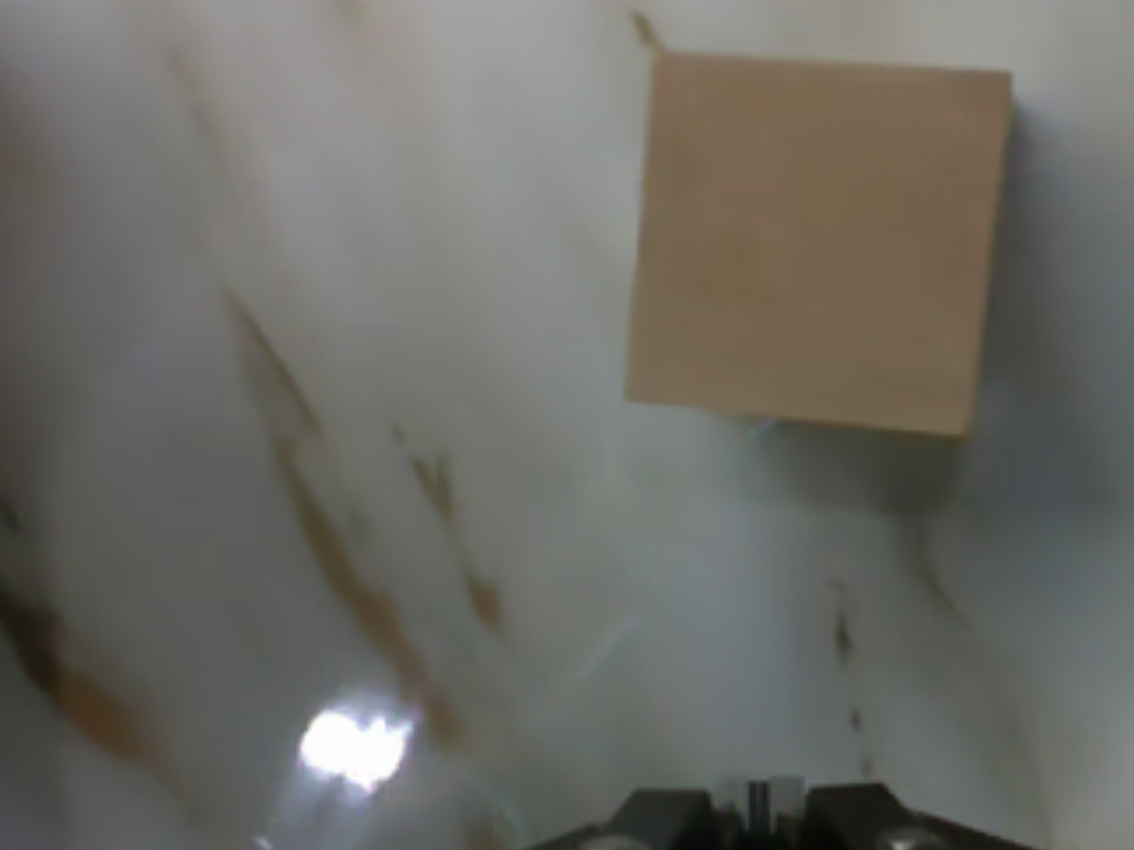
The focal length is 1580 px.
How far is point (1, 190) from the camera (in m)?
0.341
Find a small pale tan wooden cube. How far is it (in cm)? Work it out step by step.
Location: (820, 162)
Edge pixels: (803, 419), (834, 64)
Size in the image = sqrt((834 - 803)^2 + (419 - 64)^2) = 356 px
True size ≈ 5.5 cm
Depth = focal length * true size / size in the image = 1580 * 5.5 / 356 = 24.4 cm
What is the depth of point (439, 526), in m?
0.333
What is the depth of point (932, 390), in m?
0.243
